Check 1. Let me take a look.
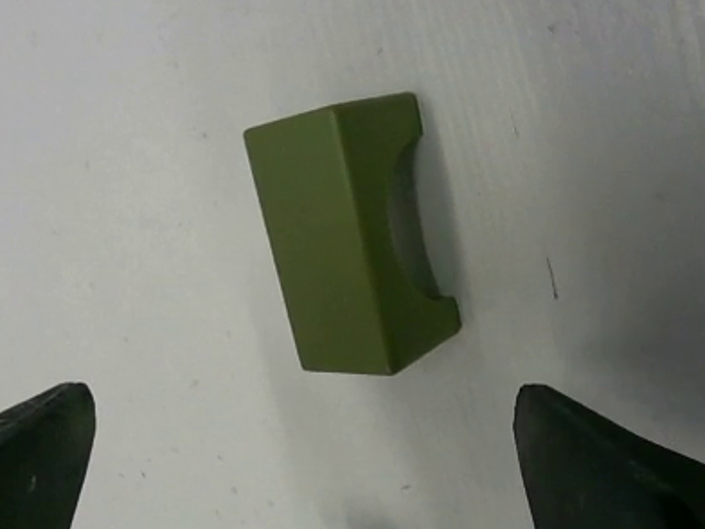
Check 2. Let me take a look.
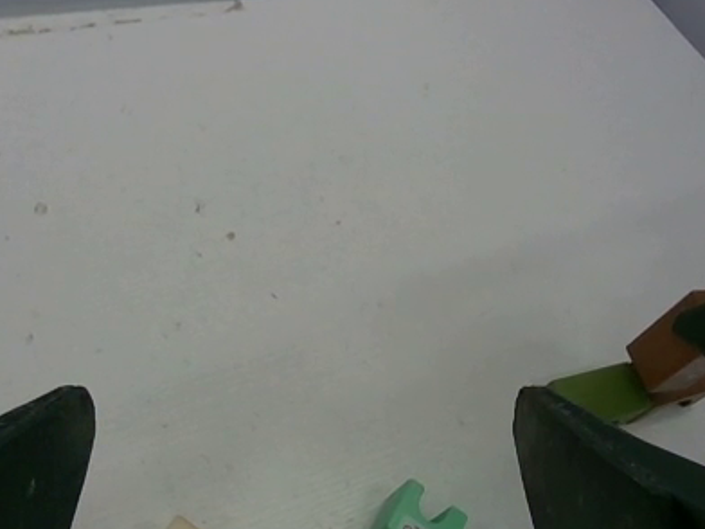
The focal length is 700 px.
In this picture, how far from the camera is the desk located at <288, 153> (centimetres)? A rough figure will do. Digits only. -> 48
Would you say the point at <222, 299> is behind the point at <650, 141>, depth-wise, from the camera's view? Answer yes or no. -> No
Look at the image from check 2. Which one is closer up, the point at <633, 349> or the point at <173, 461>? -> point at <173, 461>
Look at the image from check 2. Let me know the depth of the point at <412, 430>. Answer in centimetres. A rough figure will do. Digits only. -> 39
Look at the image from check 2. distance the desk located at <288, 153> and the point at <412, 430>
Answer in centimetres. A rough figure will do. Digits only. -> 20
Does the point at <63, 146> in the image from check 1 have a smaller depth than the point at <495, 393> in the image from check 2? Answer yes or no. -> Yes
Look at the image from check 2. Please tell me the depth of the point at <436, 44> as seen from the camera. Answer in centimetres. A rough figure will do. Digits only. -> 60
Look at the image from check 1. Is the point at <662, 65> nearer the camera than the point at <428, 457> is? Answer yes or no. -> Yes
